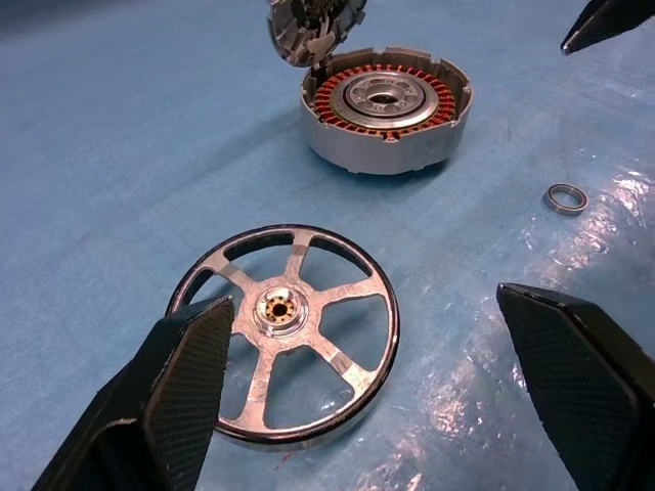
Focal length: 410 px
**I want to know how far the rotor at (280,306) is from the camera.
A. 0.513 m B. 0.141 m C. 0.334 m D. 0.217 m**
B

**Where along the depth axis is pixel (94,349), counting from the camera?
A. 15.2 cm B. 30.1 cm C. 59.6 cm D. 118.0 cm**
A

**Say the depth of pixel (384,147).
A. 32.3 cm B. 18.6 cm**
B

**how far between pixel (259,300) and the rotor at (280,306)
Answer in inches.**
0.3 in

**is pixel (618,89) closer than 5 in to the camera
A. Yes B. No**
B

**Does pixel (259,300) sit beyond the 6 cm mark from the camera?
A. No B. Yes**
B

